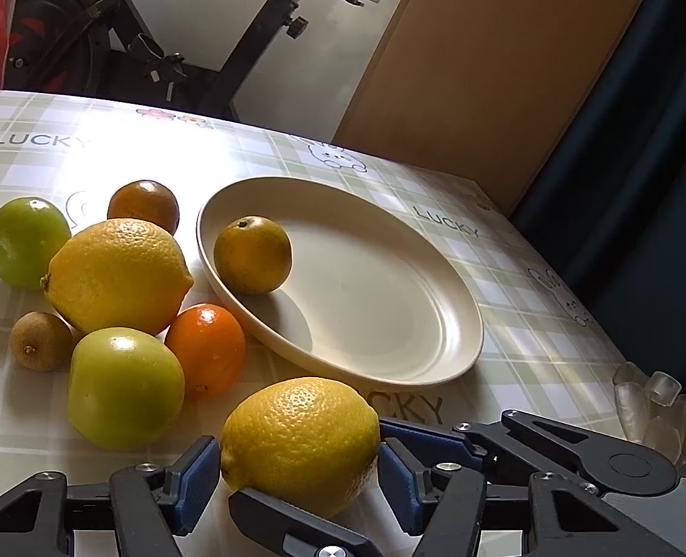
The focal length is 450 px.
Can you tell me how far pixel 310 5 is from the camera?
112.8 cm

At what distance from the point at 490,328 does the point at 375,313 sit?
0.116 metres

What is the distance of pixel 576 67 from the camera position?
57.5 cm

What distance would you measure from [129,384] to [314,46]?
1.286 metres

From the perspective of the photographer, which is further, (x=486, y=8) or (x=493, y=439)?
(x=486, y=8)

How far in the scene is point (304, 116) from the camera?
1.339 m

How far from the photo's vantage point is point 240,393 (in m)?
0.202

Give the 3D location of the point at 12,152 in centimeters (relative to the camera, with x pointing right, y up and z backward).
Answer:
(-24.6, 10.7, -27.0)

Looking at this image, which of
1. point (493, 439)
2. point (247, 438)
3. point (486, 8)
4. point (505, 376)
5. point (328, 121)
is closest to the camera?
point (247, 438)

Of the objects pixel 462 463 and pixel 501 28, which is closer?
pixel 462 463

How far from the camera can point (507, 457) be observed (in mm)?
148

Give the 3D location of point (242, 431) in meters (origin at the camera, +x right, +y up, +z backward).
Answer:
(-0.031, -0.048, -0.135)

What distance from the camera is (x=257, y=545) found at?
0.149m

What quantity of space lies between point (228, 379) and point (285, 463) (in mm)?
67

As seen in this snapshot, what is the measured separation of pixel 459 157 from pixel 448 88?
0.113 metres

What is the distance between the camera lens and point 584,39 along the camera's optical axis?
54.7 centimetres

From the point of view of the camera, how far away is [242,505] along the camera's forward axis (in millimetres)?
117

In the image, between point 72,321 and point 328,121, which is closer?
point 72,321

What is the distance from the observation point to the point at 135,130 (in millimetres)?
368

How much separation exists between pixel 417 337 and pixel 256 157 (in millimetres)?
235

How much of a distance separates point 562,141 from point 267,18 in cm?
65.0

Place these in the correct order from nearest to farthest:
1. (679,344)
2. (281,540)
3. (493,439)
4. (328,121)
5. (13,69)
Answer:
1. (281,540)
2. (493,439)
3. (679,344)
4. (13,69)
5. (328,121)

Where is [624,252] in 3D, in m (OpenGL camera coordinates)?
(0.380, 0.046, -0.529)
